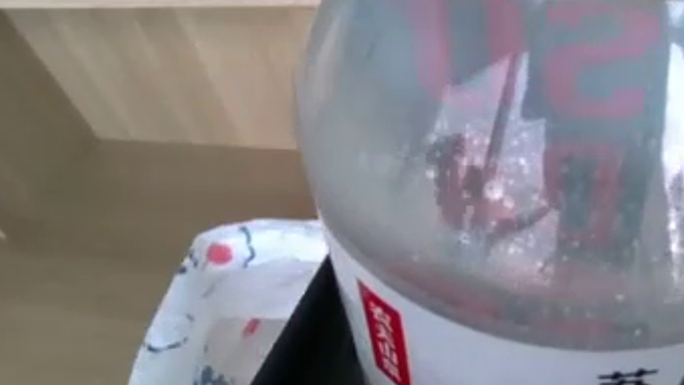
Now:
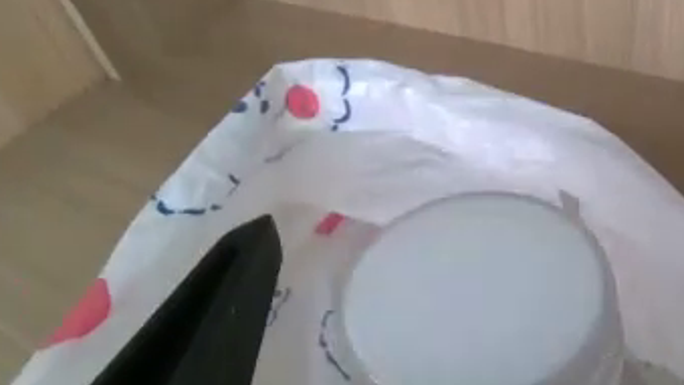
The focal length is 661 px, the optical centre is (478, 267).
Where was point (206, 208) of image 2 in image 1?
[180, 341]
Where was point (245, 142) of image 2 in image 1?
[190, 290]
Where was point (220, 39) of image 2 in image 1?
[84, 182]
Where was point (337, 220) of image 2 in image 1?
[256, 323]
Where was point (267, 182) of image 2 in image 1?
[206, 310]
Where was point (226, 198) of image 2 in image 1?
[189, 331]
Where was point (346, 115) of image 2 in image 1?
[251, 256]
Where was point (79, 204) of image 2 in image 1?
[7, 355]
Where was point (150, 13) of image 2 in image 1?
[20, 176]
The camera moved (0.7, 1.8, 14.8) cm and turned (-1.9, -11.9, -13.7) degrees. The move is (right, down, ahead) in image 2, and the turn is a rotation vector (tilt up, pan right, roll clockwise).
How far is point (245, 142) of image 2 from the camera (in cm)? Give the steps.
Match in image 1: (190, 290)
Lens distortion: small
Corrected for the turn = (190, 290) rotated by (1.9, 11.9, 13.7) degrees = (345, 219)
Parallax in x = 345 − 245 = 100 px
Pixels from centre = 345 − 478 = -133 px
Depth = (focal length × move right − pixels from centre × move ahead) / parallax = (661 × 0.7 − (-133) × 14.8) / 100 = (462.7 − (-1968.4)) / 100 = 2431.1 / 100 = 24.3 cm
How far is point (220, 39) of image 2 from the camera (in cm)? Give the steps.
Match in image 1: (84, 182)
Lens distortion: small
Corrected for the turn = (84, 182) rotated by (1.9, 11.9, 13.7) degrees = (279, 100)
Parallax in y = 100 − 39 = 61 px
Pixels from centre = 100 − 267 = -167 px
Depth = (focal length × move down − pixels from centre × move ahead) / parallax = (661 × 1.8 − (-167) × 14.8) / 61 = (1189.8 − (-2471.6)) / 61 = 3661.4 / 61 = 60.0 cm
